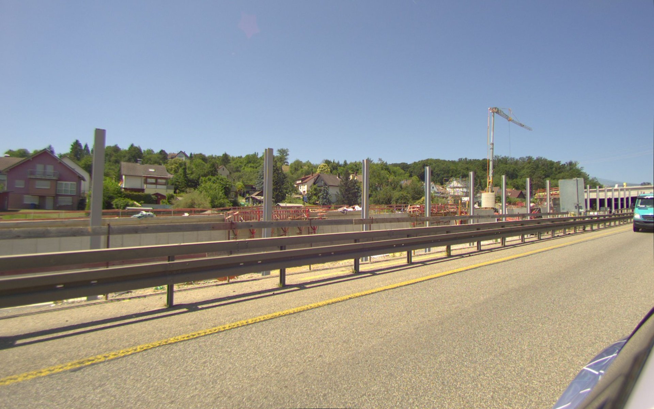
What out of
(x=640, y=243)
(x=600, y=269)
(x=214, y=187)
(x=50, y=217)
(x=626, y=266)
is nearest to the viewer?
(x=600, y=269)

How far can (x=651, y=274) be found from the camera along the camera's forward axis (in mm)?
7300

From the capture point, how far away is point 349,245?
6.98 m

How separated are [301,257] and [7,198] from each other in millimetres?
50876

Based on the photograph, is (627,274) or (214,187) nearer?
(627,274)

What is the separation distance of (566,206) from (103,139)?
2451 cm

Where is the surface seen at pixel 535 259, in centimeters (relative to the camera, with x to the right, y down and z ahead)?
(576, 154, 914)

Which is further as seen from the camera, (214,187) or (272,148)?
(214,187)

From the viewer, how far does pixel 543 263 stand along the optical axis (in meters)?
8.69

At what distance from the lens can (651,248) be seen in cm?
1154

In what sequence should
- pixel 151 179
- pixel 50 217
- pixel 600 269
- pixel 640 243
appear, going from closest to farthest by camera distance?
pixel 600 269 → pixel 640 243 → pixel 50 217 → pixel 151 179

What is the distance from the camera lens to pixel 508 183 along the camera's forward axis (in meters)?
24.7

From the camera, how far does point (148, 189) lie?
7906cm

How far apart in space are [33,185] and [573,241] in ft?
248

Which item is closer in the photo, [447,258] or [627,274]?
[627,274]

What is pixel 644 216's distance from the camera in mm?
19643

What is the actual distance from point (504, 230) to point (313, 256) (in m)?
27.9

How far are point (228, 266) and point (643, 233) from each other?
30190 mm

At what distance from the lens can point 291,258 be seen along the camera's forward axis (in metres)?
37.0

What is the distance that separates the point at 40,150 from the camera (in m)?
60.1

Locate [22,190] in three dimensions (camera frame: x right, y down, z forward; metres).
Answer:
(-52.41, -1.67, 59.00)

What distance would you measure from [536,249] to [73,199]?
7438 cm

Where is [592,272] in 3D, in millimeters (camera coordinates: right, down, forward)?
(5968, 1536, 7486)
